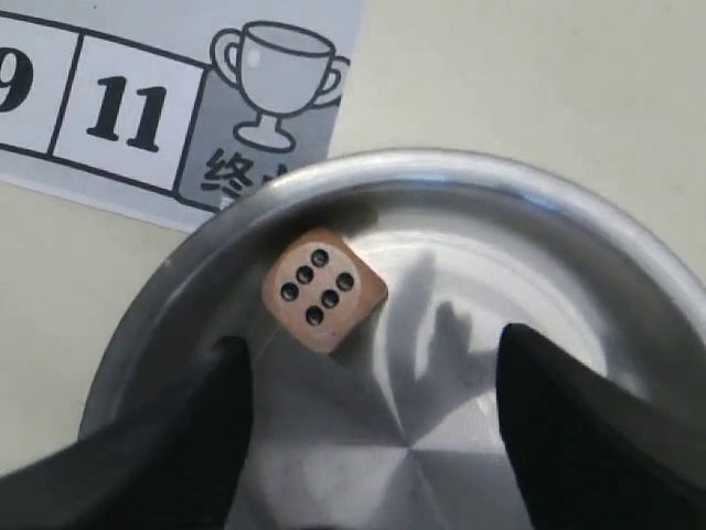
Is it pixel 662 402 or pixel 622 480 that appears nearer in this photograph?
pixel 622 480

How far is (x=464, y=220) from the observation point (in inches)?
6.93

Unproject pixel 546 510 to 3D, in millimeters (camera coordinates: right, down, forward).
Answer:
(34, 47, 96)

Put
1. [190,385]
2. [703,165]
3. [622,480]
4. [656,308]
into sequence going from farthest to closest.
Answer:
[703,165] > [656,308] > [190,385] > [622,480]

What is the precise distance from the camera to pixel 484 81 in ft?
0.61

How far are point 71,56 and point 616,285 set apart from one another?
19.6 centimetres

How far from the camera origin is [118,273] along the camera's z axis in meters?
0.19

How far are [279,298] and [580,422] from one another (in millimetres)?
94

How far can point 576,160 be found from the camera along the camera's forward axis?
18.2 cm

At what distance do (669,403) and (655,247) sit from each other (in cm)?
6.0

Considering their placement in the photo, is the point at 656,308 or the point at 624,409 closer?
the point at 624,409

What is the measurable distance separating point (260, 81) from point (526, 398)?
138mm

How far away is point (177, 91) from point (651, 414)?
17.2 centimetres

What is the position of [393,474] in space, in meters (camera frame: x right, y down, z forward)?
(0.014, 0.076, 0.181)

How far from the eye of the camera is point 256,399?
0.605 feet

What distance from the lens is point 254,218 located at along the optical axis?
0.472 ft

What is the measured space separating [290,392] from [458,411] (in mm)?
56

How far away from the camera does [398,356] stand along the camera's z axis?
0.18 meters

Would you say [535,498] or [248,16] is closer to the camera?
[535,498]

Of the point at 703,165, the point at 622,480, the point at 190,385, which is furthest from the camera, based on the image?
the point at 703,165

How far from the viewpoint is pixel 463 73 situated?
185 mm

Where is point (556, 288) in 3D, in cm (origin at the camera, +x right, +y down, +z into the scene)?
(6.6, 1.5, 17.7)

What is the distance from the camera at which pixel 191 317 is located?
164mm
